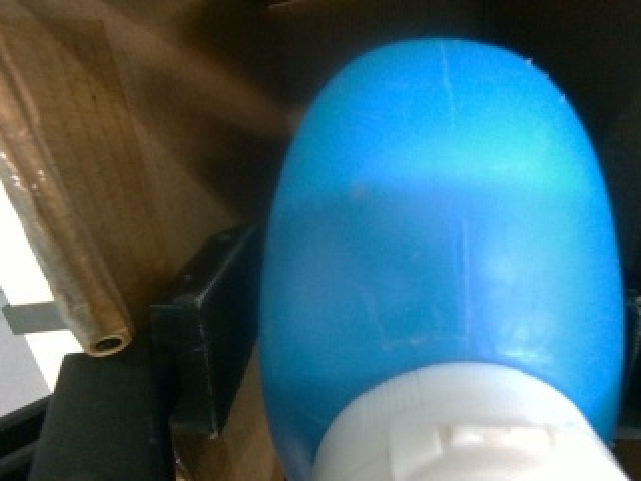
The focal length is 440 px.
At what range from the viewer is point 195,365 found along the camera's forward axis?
69 millimetres

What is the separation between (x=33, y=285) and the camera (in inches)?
11.32

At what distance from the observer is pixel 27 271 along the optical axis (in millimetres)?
284

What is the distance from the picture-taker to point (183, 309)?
0.07 m
